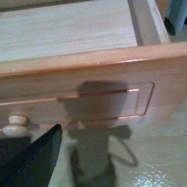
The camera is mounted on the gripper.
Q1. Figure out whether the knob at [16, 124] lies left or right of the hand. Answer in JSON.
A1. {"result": "left"}

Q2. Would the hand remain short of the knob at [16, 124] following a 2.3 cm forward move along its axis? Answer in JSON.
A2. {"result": true}

